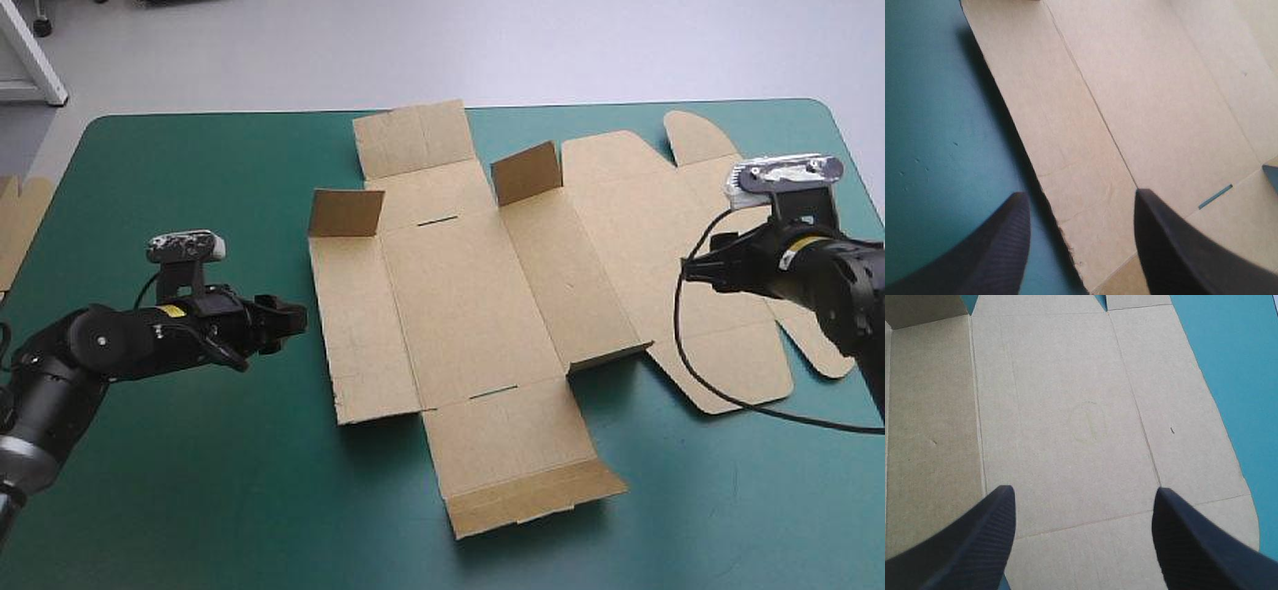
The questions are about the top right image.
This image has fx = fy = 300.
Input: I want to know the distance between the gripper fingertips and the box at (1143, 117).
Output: 223 millimeters
